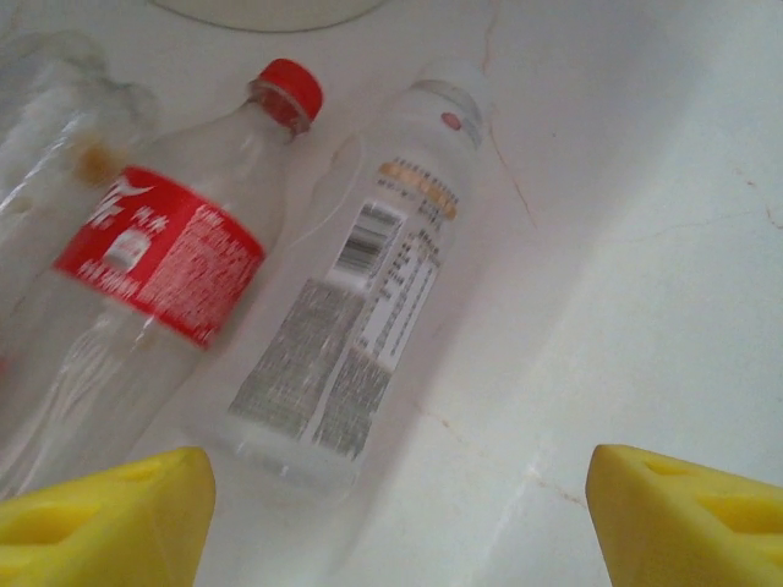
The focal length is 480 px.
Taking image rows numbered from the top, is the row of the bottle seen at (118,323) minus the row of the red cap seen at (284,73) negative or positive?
Positive

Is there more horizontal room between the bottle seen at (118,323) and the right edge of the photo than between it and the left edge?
Yes

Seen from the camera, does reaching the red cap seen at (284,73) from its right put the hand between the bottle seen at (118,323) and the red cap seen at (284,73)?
No

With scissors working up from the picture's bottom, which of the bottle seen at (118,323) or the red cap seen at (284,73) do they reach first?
The bottle

